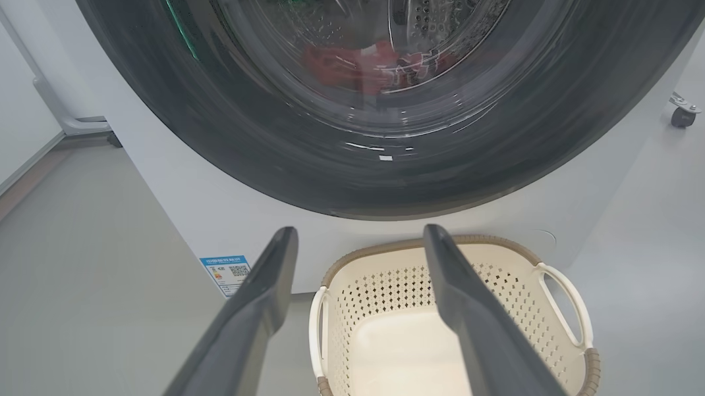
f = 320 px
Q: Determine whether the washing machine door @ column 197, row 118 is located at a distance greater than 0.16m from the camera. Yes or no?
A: yes
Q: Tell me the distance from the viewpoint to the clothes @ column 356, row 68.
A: 0.359m
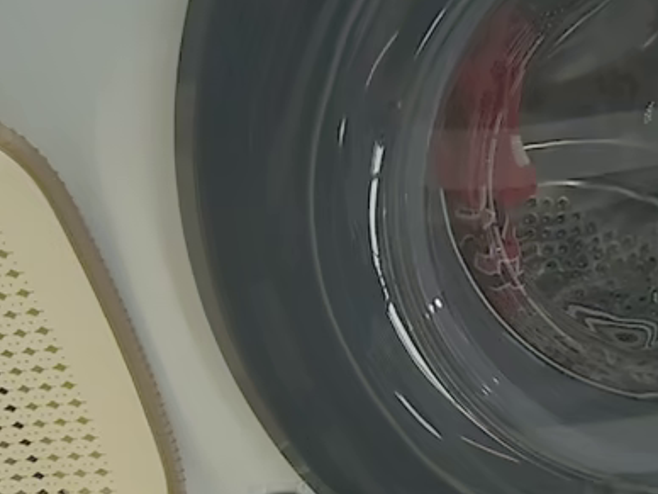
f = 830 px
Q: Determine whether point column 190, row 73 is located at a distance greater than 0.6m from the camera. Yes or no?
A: no
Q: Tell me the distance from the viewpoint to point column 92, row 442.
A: 0.471m
